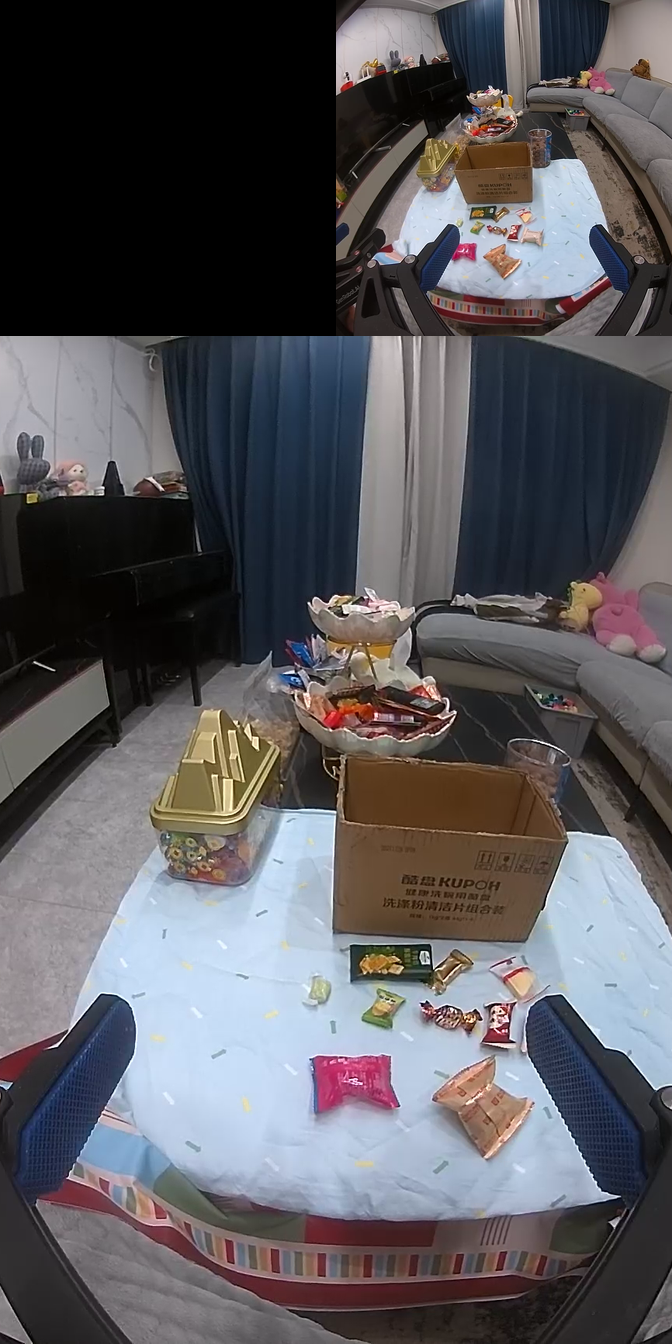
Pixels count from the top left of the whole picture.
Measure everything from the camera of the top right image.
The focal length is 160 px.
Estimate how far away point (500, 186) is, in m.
0.48
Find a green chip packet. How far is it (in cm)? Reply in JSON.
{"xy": [482, 212], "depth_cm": 49.0}
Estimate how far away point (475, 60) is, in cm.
207.2
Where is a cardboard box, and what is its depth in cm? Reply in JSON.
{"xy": [497, 175], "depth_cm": 44.8}
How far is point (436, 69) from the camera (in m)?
1.76
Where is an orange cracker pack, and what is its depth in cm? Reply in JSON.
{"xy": [502, 260], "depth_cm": 35.0}
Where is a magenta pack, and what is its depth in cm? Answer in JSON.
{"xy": [464, 251], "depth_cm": 37.5}
